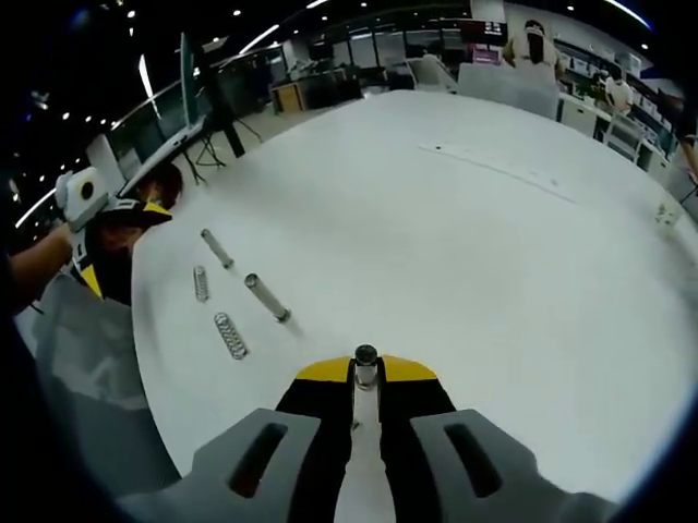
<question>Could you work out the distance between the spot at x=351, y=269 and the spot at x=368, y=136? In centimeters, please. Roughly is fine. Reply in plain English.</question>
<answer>About 36 centimetres, straight-line.</answer>
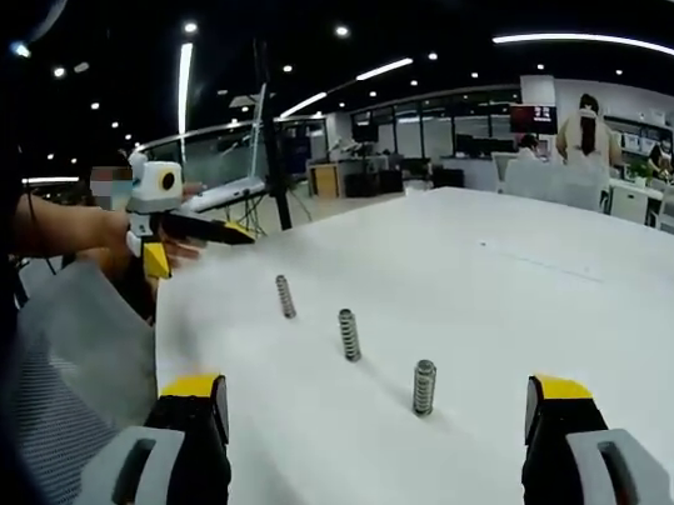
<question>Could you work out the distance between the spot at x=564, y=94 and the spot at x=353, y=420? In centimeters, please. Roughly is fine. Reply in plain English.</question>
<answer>About 606 centimetres, straight-line.</answer>
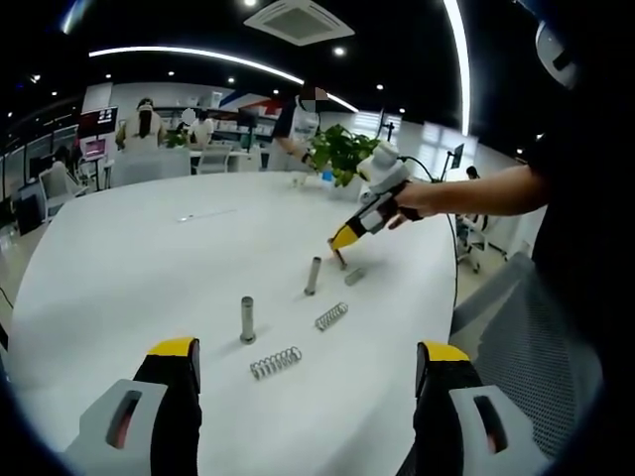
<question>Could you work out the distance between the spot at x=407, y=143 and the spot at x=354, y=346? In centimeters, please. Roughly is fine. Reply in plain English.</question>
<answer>About 507 centimetres, straight-line.</answer>
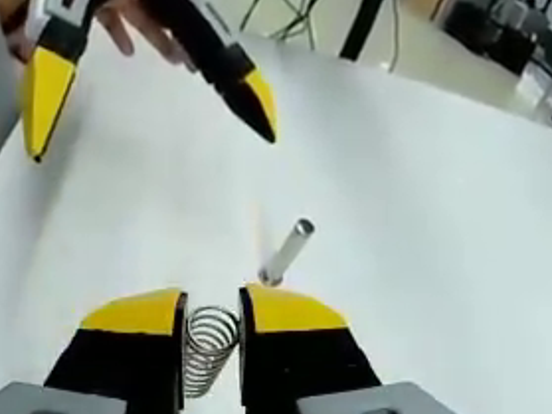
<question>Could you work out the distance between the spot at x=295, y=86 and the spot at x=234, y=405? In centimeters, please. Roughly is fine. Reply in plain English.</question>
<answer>About 39 centimetres, straight-line.</answer>
